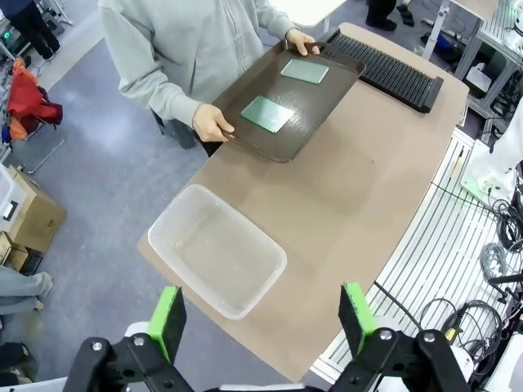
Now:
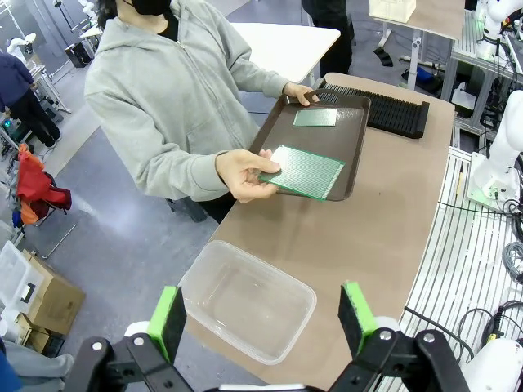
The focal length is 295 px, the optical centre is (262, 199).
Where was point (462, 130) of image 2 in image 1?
[470, 108]
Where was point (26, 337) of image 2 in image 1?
[6, 256]
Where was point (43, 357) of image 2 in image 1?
[21, 276]
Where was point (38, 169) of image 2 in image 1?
[31, 84]
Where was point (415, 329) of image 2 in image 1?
[379, 304]
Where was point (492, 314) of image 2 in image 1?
[456, 309]
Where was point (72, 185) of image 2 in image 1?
[65, 99]
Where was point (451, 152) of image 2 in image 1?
[455, 133]
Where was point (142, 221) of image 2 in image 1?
[131, 142]
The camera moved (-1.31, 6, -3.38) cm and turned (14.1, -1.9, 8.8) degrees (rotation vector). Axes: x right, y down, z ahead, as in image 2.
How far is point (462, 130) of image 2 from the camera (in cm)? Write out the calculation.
Same point in image 1: (470, 108)
Lens distortion: too large to triangulate
Depth ≈ 195.0 cm
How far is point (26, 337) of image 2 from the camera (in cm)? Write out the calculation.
Same point in image 1: (6, 256)
Lens distortion: too large to triangulate
Depth ≈ 133.6 cm
